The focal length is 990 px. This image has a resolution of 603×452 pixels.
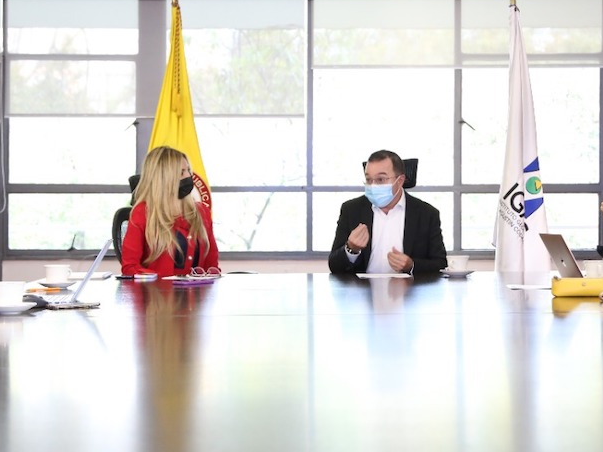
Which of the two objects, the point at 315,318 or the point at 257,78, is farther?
the point at 257,78

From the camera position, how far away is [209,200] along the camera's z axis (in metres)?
7.16

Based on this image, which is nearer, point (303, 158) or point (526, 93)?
point (526, 93)

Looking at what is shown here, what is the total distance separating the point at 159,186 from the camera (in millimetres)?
4283

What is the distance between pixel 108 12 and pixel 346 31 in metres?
1.87

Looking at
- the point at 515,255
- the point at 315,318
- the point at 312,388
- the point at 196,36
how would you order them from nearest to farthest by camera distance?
the point at 312,388 < the point at 315,318 < the point at 515,255 < the point at 196,36

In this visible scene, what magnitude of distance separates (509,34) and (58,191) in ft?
12.2

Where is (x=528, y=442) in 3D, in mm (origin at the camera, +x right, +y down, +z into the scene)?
(268, 255, 1176)

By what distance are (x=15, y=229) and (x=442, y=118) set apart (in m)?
3.49

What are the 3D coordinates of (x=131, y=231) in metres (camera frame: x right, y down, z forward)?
(-0.73, 0.02, 4.27)

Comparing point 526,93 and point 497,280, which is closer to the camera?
point 497,280

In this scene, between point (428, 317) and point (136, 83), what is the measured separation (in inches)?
220

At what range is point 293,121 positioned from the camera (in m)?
7.81

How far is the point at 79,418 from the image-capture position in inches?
51.9

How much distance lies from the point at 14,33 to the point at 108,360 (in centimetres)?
640

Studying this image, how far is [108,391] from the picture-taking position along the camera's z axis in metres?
1.52

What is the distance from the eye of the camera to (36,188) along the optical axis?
25.6 feet

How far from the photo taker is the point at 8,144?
7781mm

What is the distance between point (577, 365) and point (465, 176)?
621 cm

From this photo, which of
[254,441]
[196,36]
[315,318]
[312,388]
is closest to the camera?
[254,441]

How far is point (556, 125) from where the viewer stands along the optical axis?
785 cm

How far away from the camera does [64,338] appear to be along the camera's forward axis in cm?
217

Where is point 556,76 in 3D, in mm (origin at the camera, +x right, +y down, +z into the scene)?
(2024, -1187, 7824)
